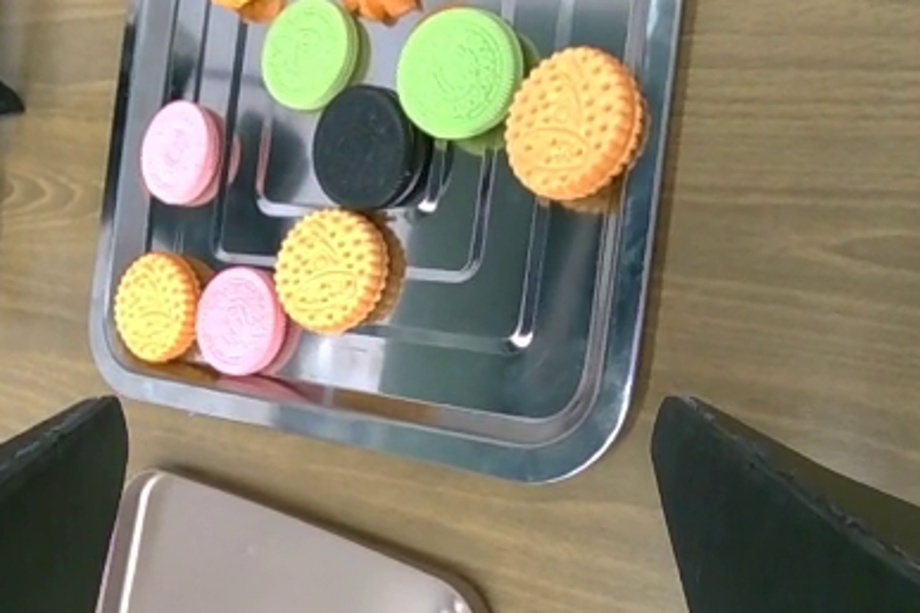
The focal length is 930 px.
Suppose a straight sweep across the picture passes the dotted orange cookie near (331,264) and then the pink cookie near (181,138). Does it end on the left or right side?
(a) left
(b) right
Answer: (a)
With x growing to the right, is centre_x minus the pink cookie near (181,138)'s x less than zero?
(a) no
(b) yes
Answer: (a)
